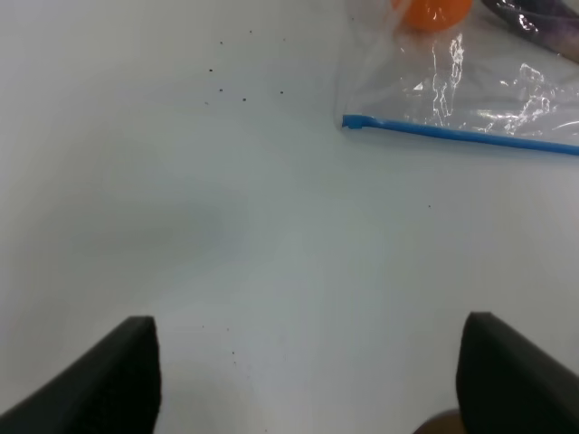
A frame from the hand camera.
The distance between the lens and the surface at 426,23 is 0.502 metres.
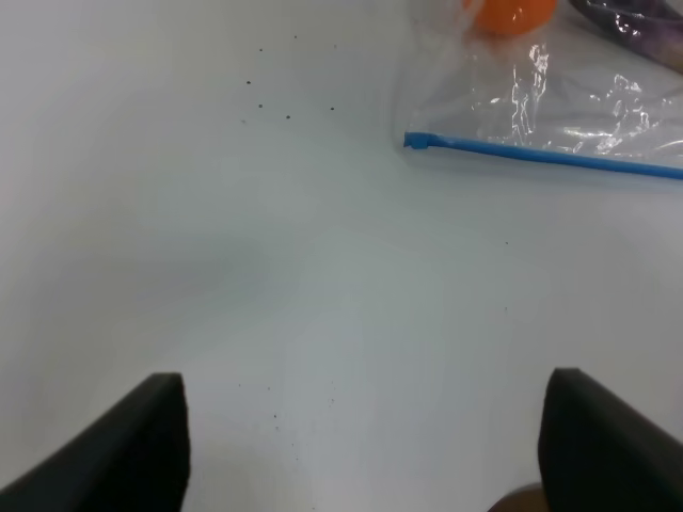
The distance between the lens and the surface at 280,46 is 0.506 metres.
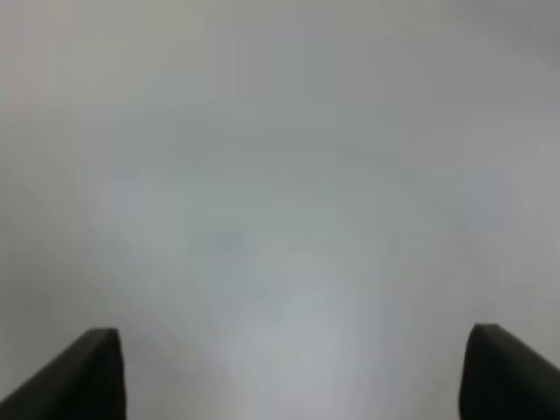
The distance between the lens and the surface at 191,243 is 0.243 metres.
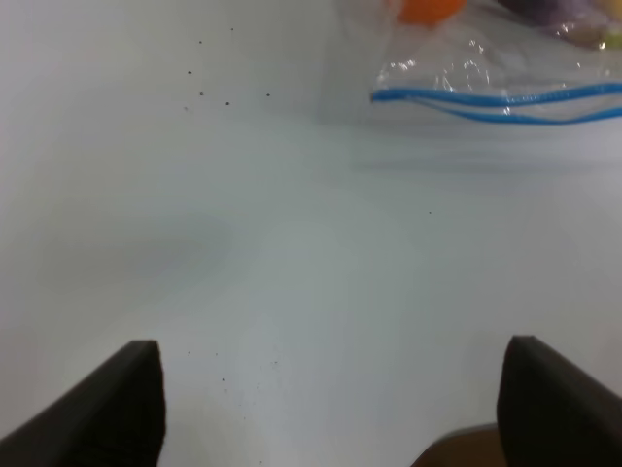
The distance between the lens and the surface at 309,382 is 0.338 metres.
